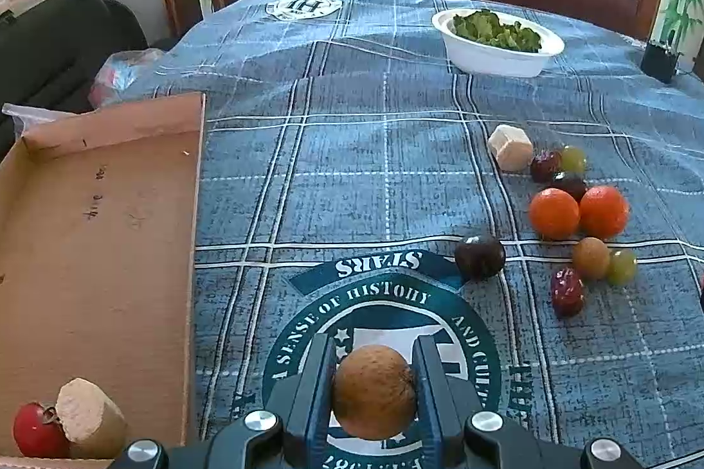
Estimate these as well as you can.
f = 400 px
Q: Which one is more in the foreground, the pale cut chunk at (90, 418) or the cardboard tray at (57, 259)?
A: The pale cut chunk.
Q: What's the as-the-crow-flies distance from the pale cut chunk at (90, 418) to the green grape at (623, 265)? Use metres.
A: 0.294 m.
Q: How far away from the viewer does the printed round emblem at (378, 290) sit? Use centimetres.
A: 21.6 cm.
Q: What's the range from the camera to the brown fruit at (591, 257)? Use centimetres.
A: 21.2 cm.
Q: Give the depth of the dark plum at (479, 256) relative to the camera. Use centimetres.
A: 21.2 cm.
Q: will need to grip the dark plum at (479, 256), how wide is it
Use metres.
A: 0.029 m.
